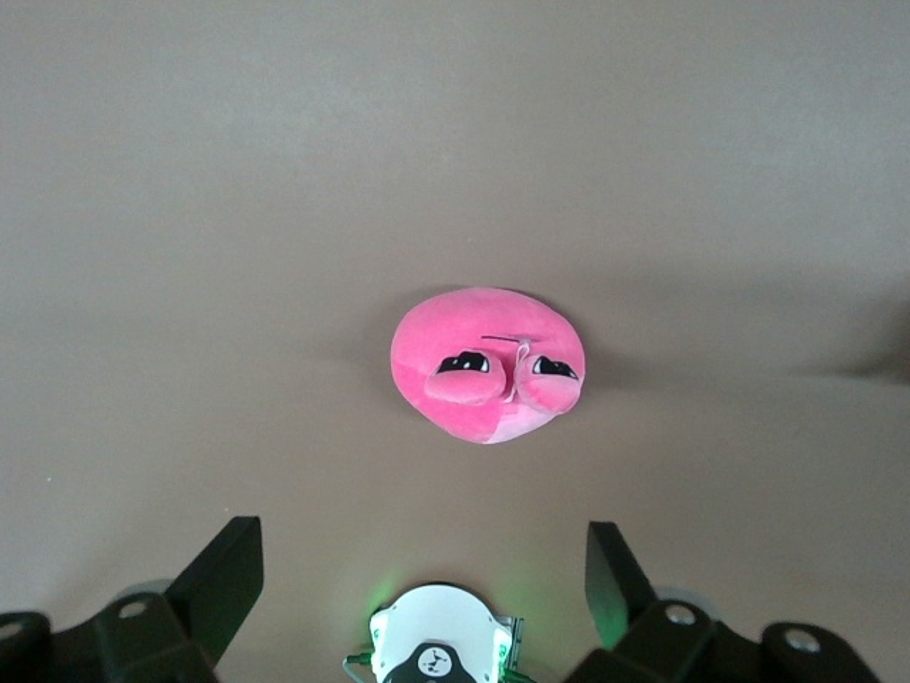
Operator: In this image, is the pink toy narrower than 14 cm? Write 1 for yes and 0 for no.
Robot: 0
